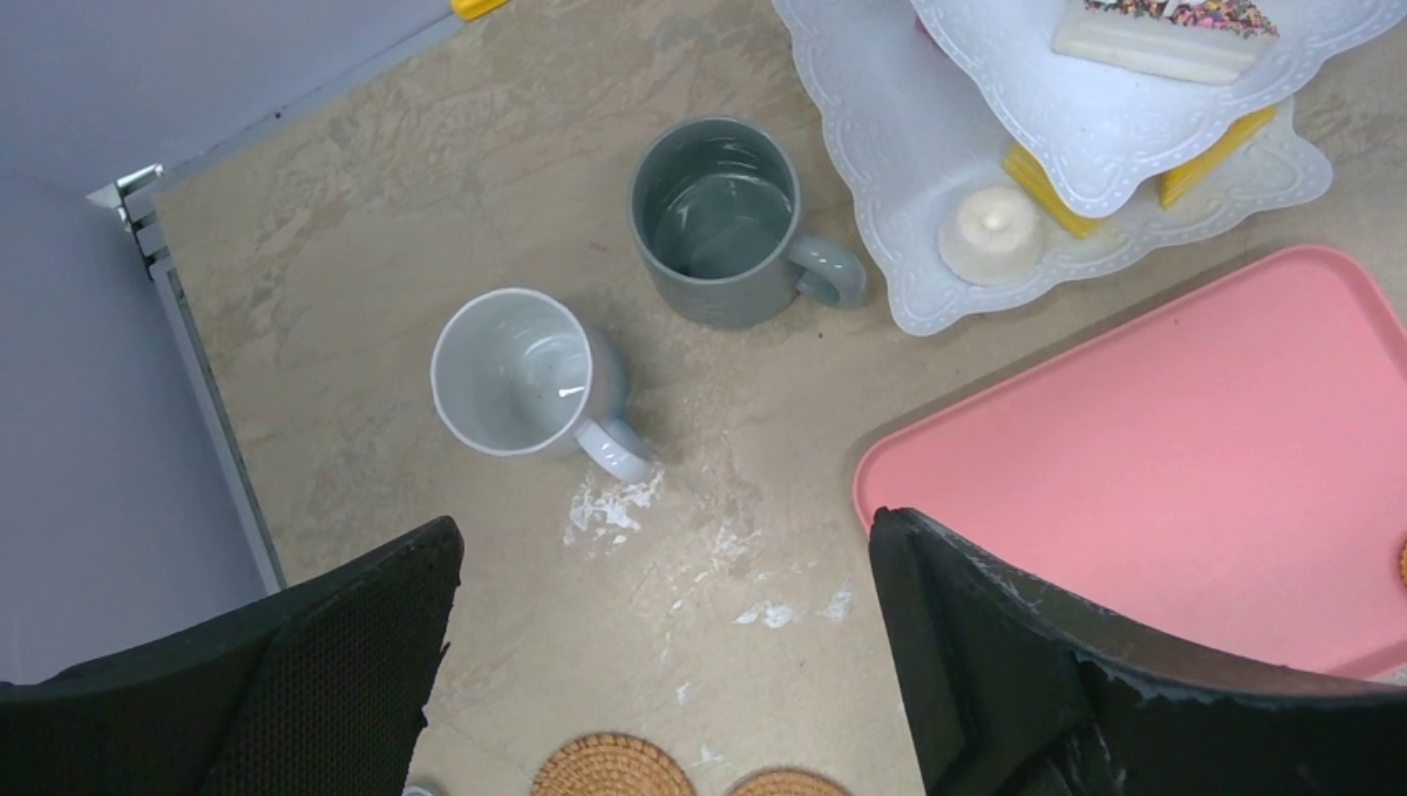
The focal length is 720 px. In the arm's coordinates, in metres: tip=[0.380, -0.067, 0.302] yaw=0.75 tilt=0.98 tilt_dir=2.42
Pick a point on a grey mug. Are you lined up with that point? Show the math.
Grey mug: at (730, 252)
Going straight down, the gripper lands at: (771, 513)
Error right in the picture: about -0.023 m
Error up in the picture: about 0.159 m
Picture right, in the arm's axes = (cos(yaw), sin(yaw)) = (cos(0.75), sin(0.75)) = (0.732, 0.682)
Picture up, in the arm's axes = (-sin(yaw), cos(yaw)) = (-0.682, 0.732)
Move = error right * picture right + error up * picture up = -0.023 * (0.732, 0.682) + 0.159 * (-0.682, 0.732) = (-0.125, 0.101) m
New position = tip + move = (0.380, -0.067) + (-0.125, 0.101) = (0.255, 0.034) m
Distance to move = sqrt((-0.125)^2 + 0.101^2) = 0.161 m
Lined up (within 0.02 m)? 0.161 >= 0.02, so no
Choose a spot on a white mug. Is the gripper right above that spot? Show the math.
White mug: at (530, 385)
Going straight down, the gripper lands at: (771, 513)
Error right in the picture: about -0.151 m
Error up in the picture: about 0.079 m
Picture right, in the arm's axes = (cos(yaw), sin(yaw)) = (cos(0.75), sin(0.75)) = (0.732, 0.682)
Picture up, in the arm's axes = (-sin(yaw), cos(yaw)) = (-0.682, 0.732)
Move = error right * picture right + error up * picture up = -0.151 * (0.732, 0.682) + 0.079 * (-0.682, 0.732) = (-0.164, -0.045) m
New position = tip + move = (0.380, -0.067) + (-0.164, -0.045) = (0.216, -0.112) m
Distance to move = sqrt((-0.164)^2 + (-0.045)^2) = 0.170 m
Lined up (within 0.02 m)? 0.170 >= 0.02, so no
